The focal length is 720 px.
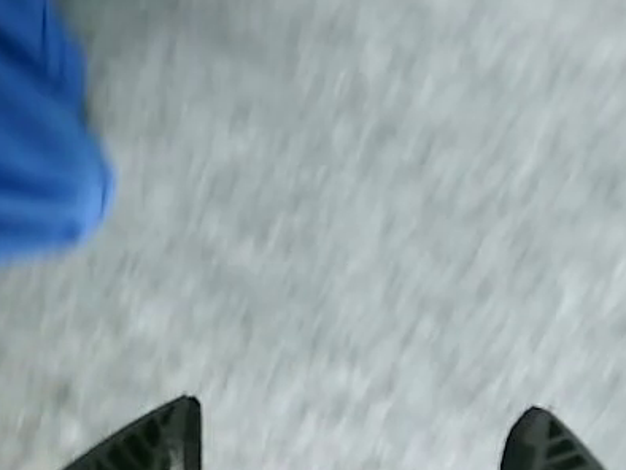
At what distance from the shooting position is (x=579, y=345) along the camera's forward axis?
0.24 metres

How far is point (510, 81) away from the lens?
22.9 cm

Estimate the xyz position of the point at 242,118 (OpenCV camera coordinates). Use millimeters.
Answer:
(-21, -34, 215)

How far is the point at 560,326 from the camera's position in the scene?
239mm

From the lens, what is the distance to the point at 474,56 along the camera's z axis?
8.90 inches

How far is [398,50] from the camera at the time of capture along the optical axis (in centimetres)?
22.2

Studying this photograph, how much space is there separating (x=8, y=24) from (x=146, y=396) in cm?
11.4

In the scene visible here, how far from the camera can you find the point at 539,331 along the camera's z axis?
9.36 inches

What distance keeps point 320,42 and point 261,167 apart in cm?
4.0

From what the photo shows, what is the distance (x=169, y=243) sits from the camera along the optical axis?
21.3 cm

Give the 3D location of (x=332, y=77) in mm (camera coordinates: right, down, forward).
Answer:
(6, -47, 219)

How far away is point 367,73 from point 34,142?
0.324 ft

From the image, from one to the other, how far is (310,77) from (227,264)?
0.200 ft

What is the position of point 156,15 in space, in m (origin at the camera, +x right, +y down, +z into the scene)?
(-0.045, -0.063, 0.208)

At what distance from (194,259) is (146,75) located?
55mm

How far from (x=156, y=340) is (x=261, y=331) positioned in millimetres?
32

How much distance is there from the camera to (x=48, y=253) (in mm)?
207

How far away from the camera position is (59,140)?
0.20 meters
